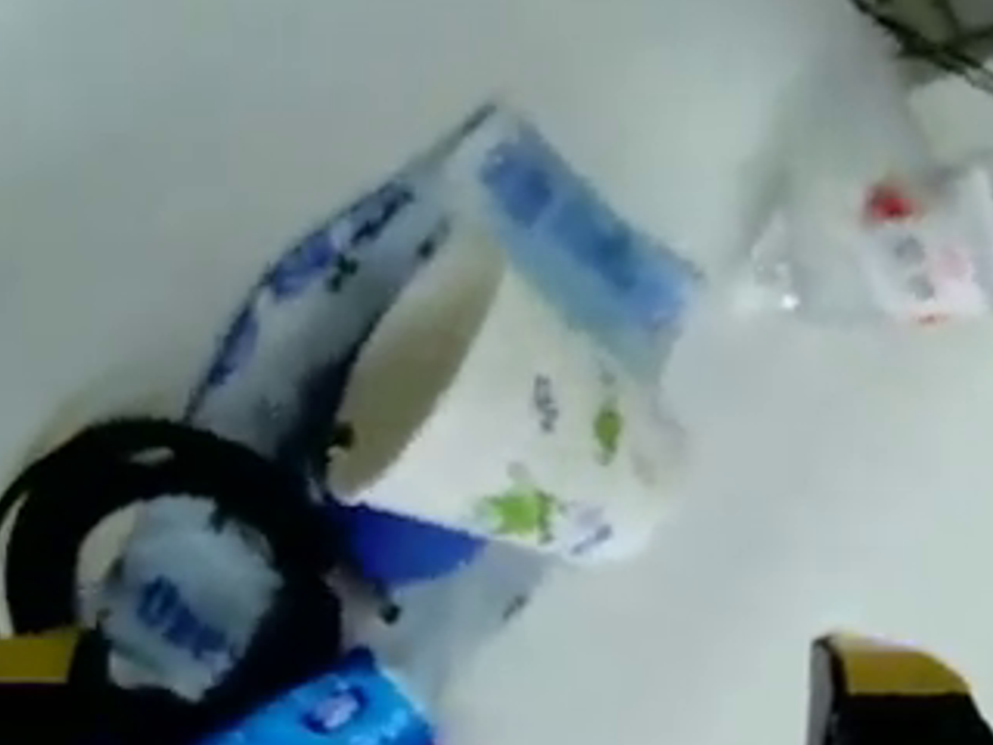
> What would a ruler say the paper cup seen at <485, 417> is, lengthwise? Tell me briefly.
Best guess, 9.6 cm.
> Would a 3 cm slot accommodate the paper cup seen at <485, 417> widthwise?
no
